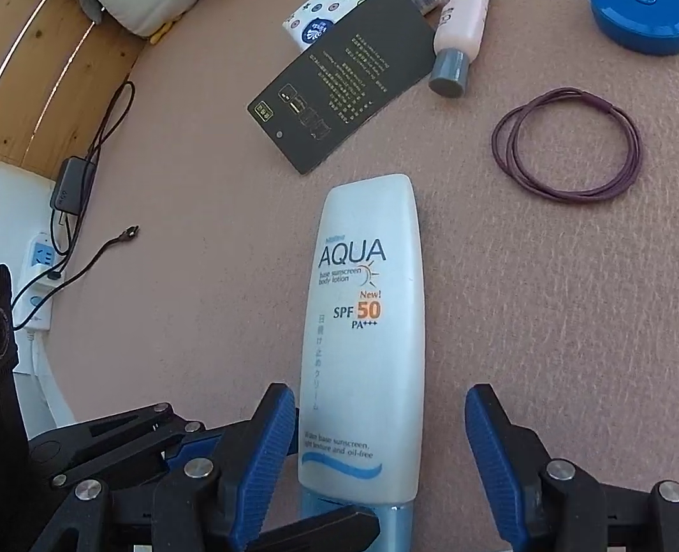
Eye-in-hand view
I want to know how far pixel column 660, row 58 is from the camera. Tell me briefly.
It's 0.099m away.
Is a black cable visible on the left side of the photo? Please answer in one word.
Yes
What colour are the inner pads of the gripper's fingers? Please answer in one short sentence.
The inner pads of the gripper's fingers are blue.
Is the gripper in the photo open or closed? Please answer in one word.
Open
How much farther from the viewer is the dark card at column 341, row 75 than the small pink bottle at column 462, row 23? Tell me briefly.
Looks like 0.034m.
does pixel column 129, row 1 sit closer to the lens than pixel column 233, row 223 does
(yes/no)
No
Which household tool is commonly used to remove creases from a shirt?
A clothes iron
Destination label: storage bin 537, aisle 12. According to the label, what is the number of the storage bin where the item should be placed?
Storage bin 537
